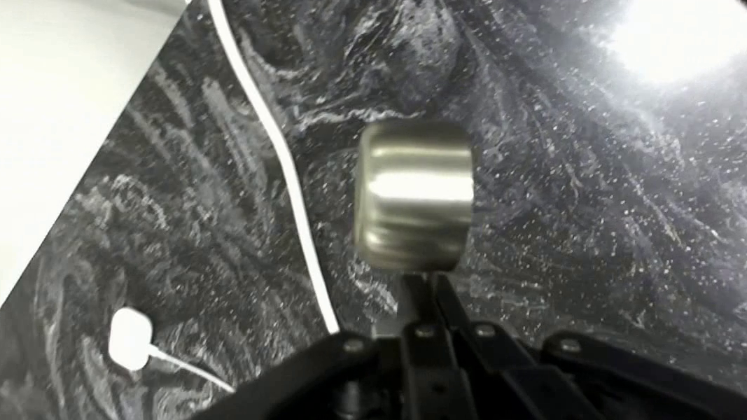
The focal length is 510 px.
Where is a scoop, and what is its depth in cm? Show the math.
Position in the image: (416, 197)
Edge pixels: (413, 120), (413, 271)
Size in the image = 271 - 120 = 151 px
Physical size ≈ 4.1 cm
Depth = focal length · physical size / size in the image = 510 · 4.1 / 151 = 13.8 cm
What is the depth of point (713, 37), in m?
0.289
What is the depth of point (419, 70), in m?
0.360
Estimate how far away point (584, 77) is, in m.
0.319
